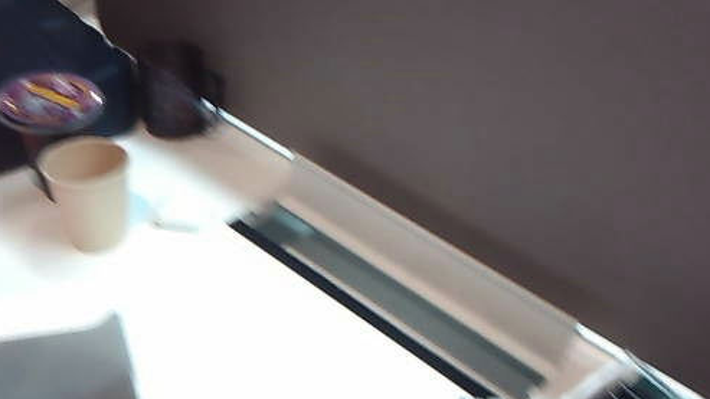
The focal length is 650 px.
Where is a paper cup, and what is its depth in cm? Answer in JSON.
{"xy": [84, 170], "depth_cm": 64.0}
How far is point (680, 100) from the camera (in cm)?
47.2
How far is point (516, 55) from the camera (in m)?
0.54
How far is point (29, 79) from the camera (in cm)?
64.6
